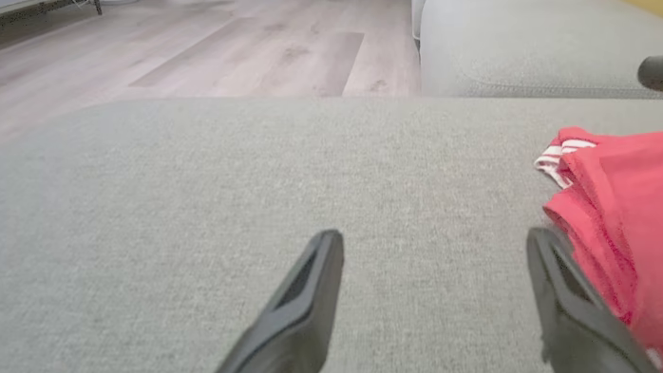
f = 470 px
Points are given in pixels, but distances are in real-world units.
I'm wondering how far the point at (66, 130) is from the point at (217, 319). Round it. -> 30 cm
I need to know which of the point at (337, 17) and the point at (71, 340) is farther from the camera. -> The point at (337, 17)
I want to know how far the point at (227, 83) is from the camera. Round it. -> 171 cm
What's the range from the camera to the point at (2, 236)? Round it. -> 29 cm
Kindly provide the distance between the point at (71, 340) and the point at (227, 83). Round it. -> 157 cm
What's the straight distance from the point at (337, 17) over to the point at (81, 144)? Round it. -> 246 cm
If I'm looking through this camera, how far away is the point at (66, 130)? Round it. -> 43 cm
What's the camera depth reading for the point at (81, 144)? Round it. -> 40 cm
